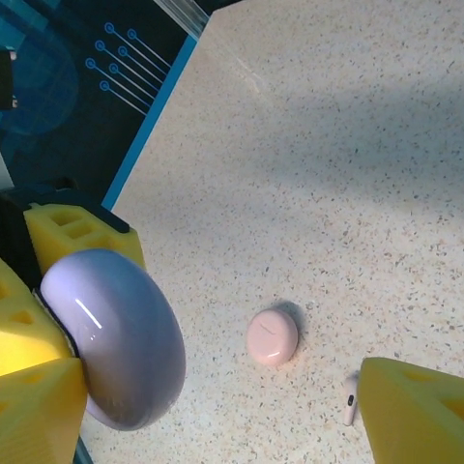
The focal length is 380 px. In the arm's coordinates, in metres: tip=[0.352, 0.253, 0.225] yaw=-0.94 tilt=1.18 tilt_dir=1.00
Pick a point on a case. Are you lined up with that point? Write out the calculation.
Case: pixel (113, 338)
Spot straight below the gripper: (455, 435)
Gap right in the picture ≈ -0.012 m
Gap up in the picture ≈ 0.006 m
Picture right, in the arm's axes = (cos(yaw), sin(yaw)) = (cos(-0.94), sin(-0.94)) = (0.590, -0.808)
Picture up, in the arm's axes = (-sin(yaw), cos(yaw)) = (0.808, 0.590)
Move = gap right × picture right + gap up × picture up = -0.012 × (0.590, -0.808) + 0.006 × (0.808, 0.590) = (-0.002, 0.013) m
Goal = tip + move = (0.352, 0.253) + (-0.002, 0.013) = (0.350, 0.266) m
Distance to move = √((-0.002)² + 0.013²) = 0.013 m
Lined up (within 0.02 m)? 0.013 < 0.02, so yes
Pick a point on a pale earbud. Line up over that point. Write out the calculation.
Pale earbud: pixel (349, 398)
Spot straight below the gripper: (455, 435)
Gap right in the picture ≈ -0.056 m
Gap up in the picture ≈ 0.025 m
Picture right, in the arm's axes = (cos(yaw), sin(yaw)) = (cos(-0.94), sin(-0.94)) = (0.590, -0.808)
Picture up, in the arm's axes = (-sin(yaw), cos(yaw)) = (0.808, 0.590)
Move = gap right × picture right + gap up × picture up = -0.056 × (0.590, -0.808) + 0.025 × (0.808, 0.590) = (-0.013, 0.060) m
Goal = tip + move = (0.352, 0.253) + (-0.013, 0.060) = (0.339, 0.313) m
Distance to move = √((-0.013)² + 0.060²) = 0.061 m
Lined up before moving (within 0.02 m)? 0.061 ≥ 0.02, so no
